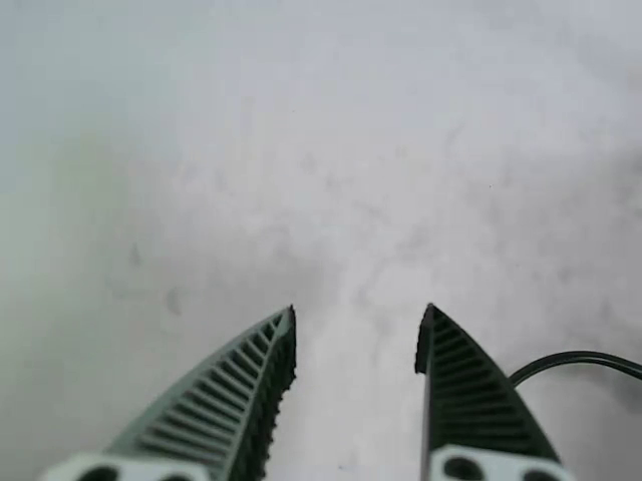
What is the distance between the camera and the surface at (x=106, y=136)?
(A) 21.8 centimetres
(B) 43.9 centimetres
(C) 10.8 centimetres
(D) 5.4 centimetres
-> A
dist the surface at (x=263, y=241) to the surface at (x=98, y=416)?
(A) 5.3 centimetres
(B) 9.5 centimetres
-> B
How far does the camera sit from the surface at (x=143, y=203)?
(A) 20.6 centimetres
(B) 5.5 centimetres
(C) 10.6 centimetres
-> A
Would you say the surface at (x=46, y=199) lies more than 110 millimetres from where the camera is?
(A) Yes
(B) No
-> A
